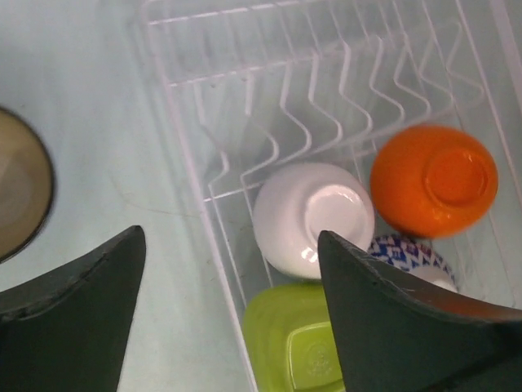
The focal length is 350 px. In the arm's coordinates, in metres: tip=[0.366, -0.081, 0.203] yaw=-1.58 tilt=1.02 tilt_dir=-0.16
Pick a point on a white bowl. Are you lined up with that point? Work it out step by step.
White bowl: at (310, 214)
Spot straight below the gripper: (183, 239)
Offset right in the picture ≈ 0.092 m
Offset up in the picture ≈ 0.020 m
Picture right, in the arm's axes = (cos(yaw), sin(yaw)) = (cos(-1.58), sin(-1.58)) = (-0.009, -1.000)
Picture up, in the arm's axes = (-sin(yaw), cos(yaw)) = (1.000, -0.009)
Move = offset right * picture right + offset up * picture up = 0.092 * (-0.009, -1.000) + 0.020 * (1.000, -0.009) = (0.019, -0.092) m
Goal = tip + move = (0.366, -0.081) + (0.019, -0.092) = (0.385, -0.173) m
Length of the move = sqrt(0.019^2 + (-0.092)^2) = 0.094 m
Lined up (within 0.02 m)? 0.094 >= 0.02, so no
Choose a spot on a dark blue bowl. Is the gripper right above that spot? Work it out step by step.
Dark blue bowl: at (408, 251)
Spot straight below the gripper: (183, 239)
Offset right in the picture ≈ 0.199 m
Offset up in the picture ≈ -0.011 m
Picture right, in the arm's axes = (cos(yaw), sin(yaw)) = (cos(-1.58), sin(-1.58)) = (-0.009, -1.000)
Picture up, in the arm's axes = (-sin(yaw), cos(yaw)) = (1.000, -0.009)
Move = offset right * picture right + offset up * picture up = 0.199 * (-0.009, -1.000) + (-0.011) * (1.000, -0.009) = (-0.013, -0.199) m
Goal = tip + move = (0.366, -0.081) + (-0.013, -0.199) = (0.353, -0.280) m
Length of the move = sqrt((-0.013)^2 + (-0.199)^2) = 0.199 m
Lined up (within 0.02 m)? 0.199 >= 0.02, so no
